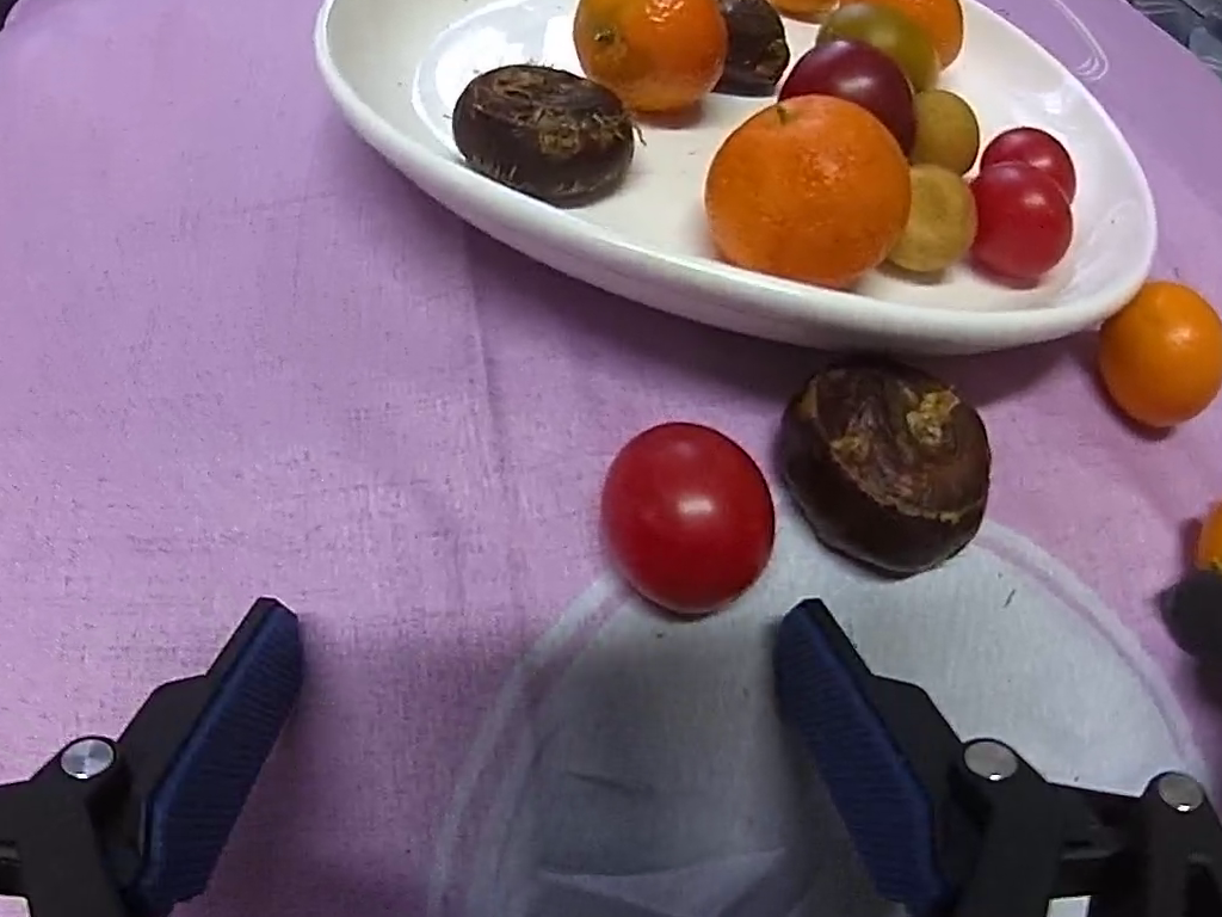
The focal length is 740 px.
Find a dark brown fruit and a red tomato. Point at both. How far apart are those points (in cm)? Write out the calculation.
Dark brown fruit: at (882, 451), depth ≈ 11.5 cm
Red tomato: at (683, 500), depth ≈ 10.8 cm
Gap across the image ≈ 3.8 cm
Depth gap = 11.5 − 10.8 = 0.7 cm
Straight-line distance = √(gap across the image² + depth gap²) = √(3.8² + 0.7²) = 3.9 cm
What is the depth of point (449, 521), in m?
0.130
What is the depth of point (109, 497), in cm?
13.0
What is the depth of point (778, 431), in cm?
14.1
